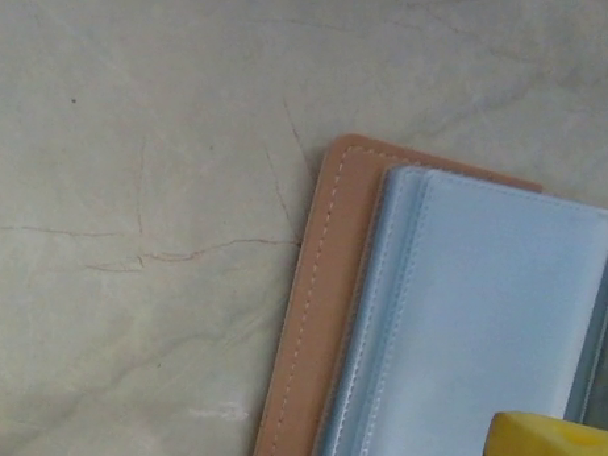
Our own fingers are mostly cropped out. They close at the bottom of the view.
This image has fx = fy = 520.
- lateral correction for the card holder near [469, 331]: Right.
- viewer distance to the card holder near [469, 331]: 121 millimeters.
